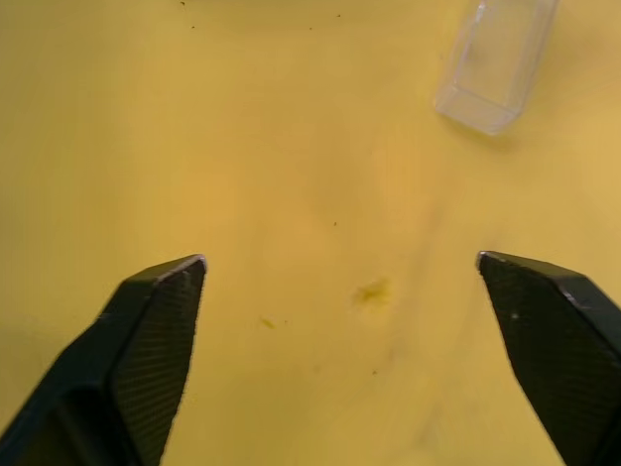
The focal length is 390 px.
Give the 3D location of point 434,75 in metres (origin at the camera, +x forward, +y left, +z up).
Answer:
(0.198, -0.064, 0.081)

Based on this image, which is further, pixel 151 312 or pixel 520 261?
pixel 520 261

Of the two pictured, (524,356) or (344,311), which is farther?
(344,311)

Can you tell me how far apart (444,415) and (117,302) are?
0.440 ft

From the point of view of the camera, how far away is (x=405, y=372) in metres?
0.16

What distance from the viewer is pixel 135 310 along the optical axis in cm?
6.7

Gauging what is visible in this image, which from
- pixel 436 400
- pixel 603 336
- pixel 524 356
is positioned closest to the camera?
pixel 603 336

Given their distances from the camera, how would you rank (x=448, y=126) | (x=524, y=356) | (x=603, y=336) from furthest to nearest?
(x=448, y=126)
(x=524, y=356)
(x=603, y=336)

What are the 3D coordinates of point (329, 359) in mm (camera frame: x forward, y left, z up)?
(159, -8, -52)

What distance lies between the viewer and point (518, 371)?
87 mm

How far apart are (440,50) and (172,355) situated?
198mm

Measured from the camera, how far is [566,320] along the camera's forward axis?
0.07 m

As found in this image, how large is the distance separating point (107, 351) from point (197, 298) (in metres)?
0.04

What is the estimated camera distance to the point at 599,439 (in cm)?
6.2

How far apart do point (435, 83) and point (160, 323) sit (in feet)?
0.59

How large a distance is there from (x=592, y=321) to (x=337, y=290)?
111mm

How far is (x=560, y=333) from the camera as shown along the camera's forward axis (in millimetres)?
71

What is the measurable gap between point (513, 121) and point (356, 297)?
122 mm

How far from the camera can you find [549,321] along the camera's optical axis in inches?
2.91

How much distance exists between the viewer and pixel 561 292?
0.07 m

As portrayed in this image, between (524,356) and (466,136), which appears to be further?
(466,136)

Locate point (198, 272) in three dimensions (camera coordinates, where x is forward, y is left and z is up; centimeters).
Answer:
(9.9, 2.8, -1.0)

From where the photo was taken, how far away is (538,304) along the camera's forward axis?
77 mm
